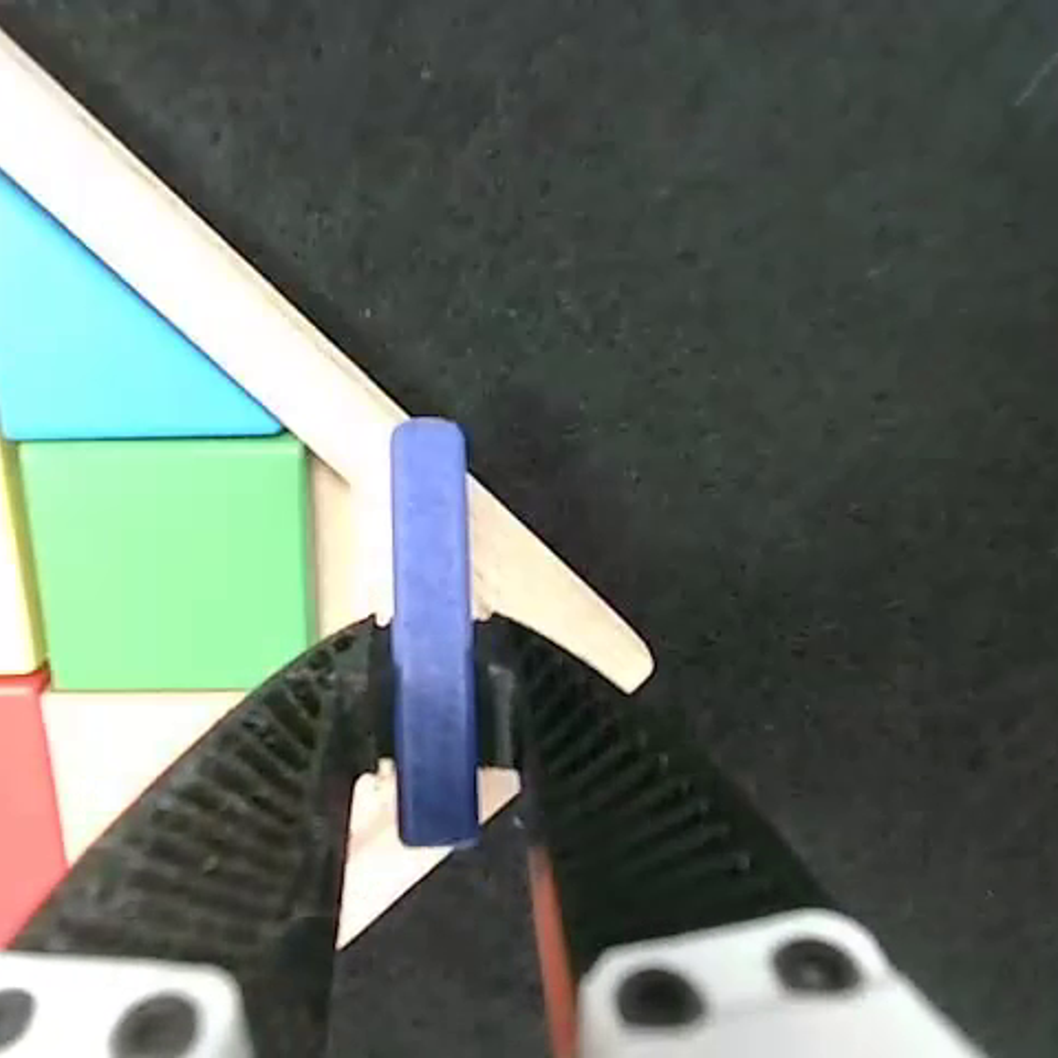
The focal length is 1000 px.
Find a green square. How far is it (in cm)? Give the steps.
Location: (173, 571)
Edges: (37, 568), (310, 560)
Size in the image = √((310 − 37)² + (568 − 560)²) = 273 px
Actual size ≈ 3.7 cm
Distance = focal length × actual size / size in the image = 1000 × 3.7 / 273 = 13.6 cm
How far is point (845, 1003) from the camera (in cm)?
7.5
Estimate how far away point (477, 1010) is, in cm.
17.4
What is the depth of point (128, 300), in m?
0.130
